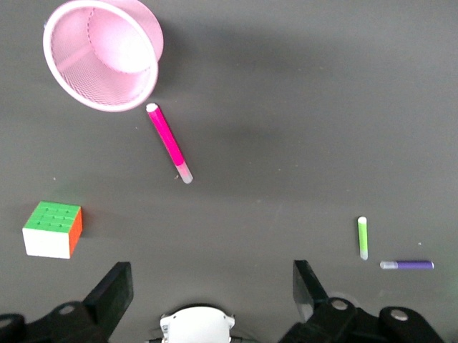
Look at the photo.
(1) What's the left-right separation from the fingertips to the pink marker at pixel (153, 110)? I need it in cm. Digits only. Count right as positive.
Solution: -8.9
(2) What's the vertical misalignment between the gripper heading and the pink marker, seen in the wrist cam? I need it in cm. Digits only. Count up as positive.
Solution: +12.7
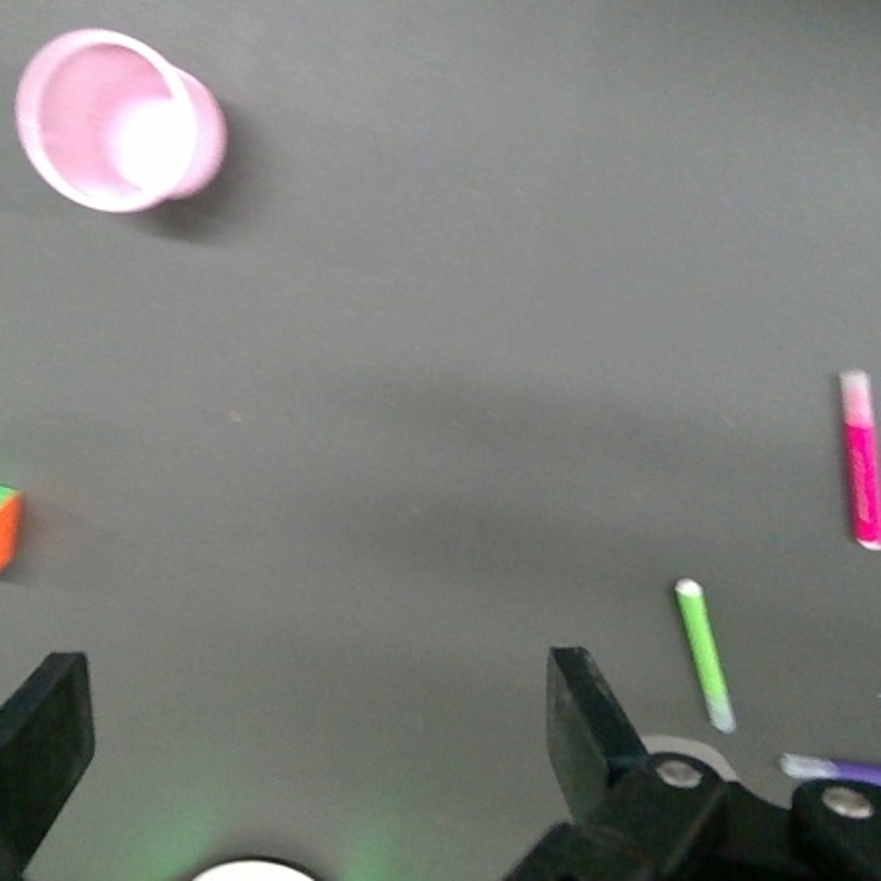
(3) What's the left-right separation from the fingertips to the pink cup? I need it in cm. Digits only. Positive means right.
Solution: -15.2
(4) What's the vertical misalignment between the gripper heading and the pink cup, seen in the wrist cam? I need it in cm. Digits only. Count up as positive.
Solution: +20.9
